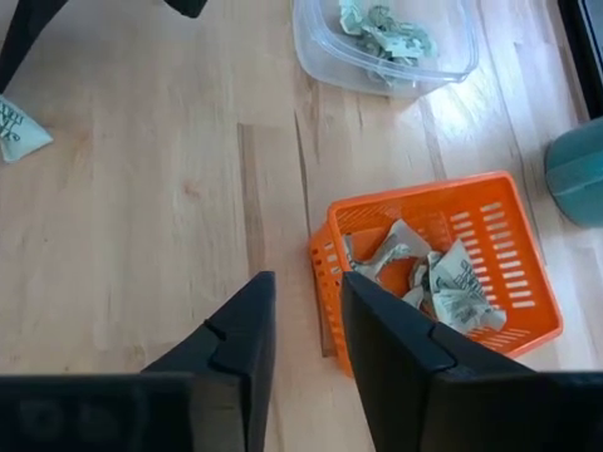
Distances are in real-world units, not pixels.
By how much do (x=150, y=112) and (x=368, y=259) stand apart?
170 mm

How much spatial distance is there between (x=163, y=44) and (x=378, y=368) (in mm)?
252

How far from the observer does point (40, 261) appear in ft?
0.66

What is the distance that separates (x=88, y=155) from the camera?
224 millimetres

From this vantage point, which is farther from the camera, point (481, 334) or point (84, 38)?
point (481, 334)

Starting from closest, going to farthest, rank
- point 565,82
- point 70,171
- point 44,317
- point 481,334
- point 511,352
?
1. point 44,317
2. point 70,171
3. point 511,352
4. point 481,334
5. point 565,82

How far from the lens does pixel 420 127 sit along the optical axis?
13.51 inches

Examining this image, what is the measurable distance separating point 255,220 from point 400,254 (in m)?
0.10

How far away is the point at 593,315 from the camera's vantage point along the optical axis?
383mm

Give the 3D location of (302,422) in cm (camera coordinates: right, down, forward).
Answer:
(0.0, 11.6, 24.3)

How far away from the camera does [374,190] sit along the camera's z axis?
0.31 meters

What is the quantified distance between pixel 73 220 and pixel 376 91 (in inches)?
9.21

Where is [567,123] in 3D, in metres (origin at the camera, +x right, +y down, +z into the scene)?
(0.276, -0.107, 0.438)

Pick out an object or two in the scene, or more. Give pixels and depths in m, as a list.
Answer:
- orange tray (451, 271): 0.288 m

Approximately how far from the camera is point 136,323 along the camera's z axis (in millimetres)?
215

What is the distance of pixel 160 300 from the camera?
0.22 m

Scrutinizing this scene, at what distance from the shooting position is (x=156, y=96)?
0.25m
